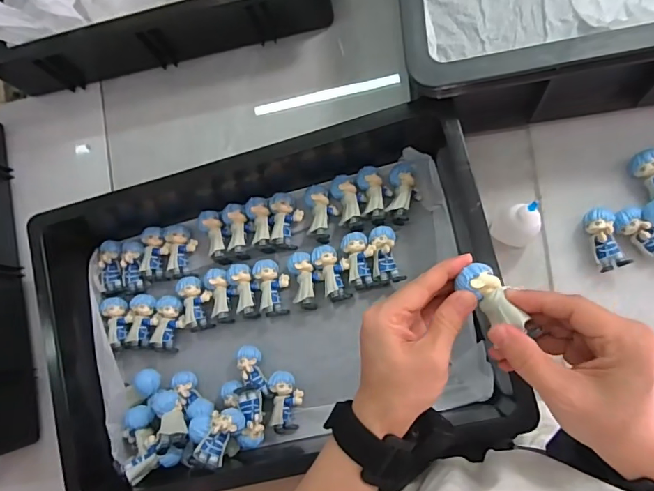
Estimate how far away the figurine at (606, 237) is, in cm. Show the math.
Edges: (594, 208), (616, 269)
True size ≈ 6.5 cm
Size in the image = √((616 − 594)² + (269 − 208)²) = 65 px
Focal length ≈ 450 px
Distance = focal length × true size / size in the image = 450 × 6.5 / 65 = 45.0 cm
